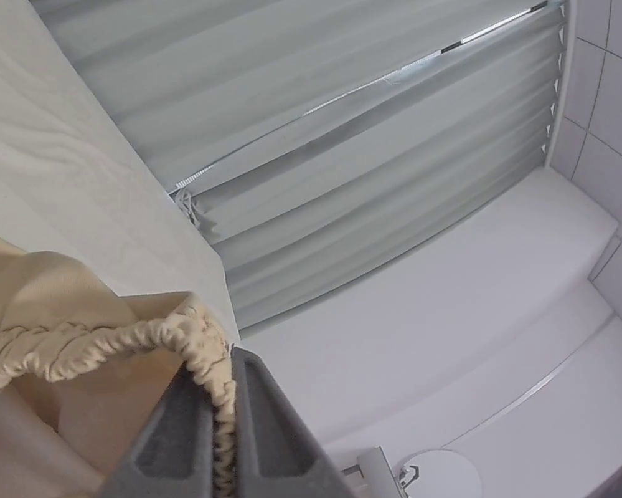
What depth would a depth sensor at the camera report for the spot at pixel 504,237?
Around 2.37 m

How far would I have to move to get from the spot at pixel 504,237 to the spot at pixel 302,11 in a straight line?
Around 2.16 m

Depth to the spot at pixel 213,121, please.
Around 1.14 m

How far away from the viewer does the spot at pixel 56,141 sit?
Around 0.53 m

Work out how far the spot at pixel 291,374 is from the spot at pixel 56,141.
Around 2.05 m

Please report how much more distance separates the camera from the spot at pixel 276,242 than from the spot at pixel 302,11.
Around 0.83 m

Depth estimate for the spot at pixel 392,437, please.
Around 2.29 m

